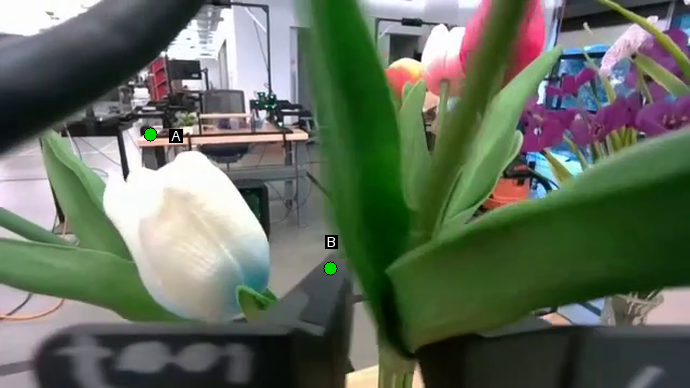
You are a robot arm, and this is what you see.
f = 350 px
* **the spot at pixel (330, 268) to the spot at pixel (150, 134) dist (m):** 3.22
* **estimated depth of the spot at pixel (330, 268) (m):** 0.08
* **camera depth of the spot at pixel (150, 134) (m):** 2.82
